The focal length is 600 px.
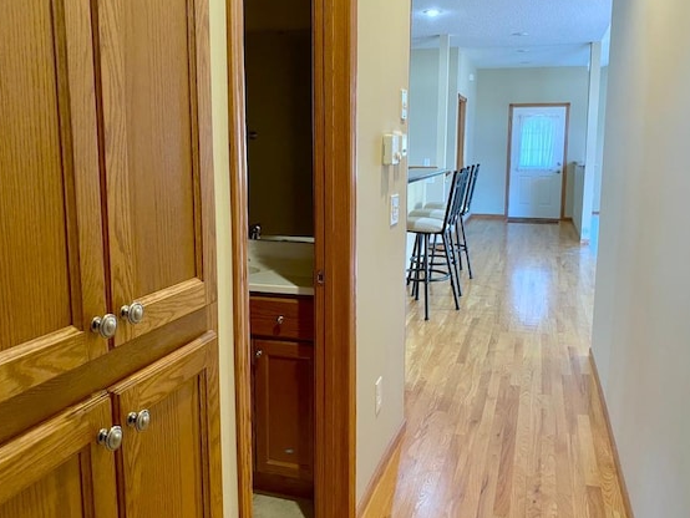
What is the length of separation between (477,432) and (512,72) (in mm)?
8646

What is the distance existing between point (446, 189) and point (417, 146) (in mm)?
669

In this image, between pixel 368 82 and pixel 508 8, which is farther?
pixel 508 8

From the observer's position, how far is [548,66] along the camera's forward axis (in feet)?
32.3

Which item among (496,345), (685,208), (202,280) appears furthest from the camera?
(496,345)

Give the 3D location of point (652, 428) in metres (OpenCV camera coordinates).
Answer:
(0.95, 0.52, 1.82)

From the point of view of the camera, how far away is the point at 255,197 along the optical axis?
8.04 feet

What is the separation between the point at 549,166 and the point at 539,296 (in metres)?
5.61

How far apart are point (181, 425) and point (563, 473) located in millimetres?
1876

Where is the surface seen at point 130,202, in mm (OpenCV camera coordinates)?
(-301, -80, 842)

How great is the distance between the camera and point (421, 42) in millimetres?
7633

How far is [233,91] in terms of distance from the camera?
3.76 feet

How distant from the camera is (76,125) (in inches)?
29.0

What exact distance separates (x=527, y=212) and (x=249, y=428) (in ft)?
31.8

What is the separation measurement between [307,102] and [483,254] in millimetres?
5152

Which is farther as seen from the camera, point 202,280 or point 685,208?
point 685,208

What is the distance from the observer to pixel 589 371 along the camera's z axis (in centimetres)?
344

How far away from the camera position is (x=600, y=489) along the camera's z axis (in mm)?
2273

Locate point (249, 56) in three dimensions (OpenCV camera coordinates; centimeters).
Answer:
(-38, -80, 234)

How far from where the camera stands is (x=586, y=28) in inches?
267

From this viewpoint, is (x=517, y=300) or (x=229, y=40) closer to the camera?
(x=229, y=40)

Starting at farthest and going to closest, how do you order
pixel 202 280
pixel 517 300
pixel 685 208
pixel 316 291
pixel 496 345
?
pixel 517 300 > pixel 496 345 > pixel 316 291 > pixel 685 208 > pixel 202 280

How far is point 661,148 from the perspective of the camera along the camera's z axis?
1.88 metres
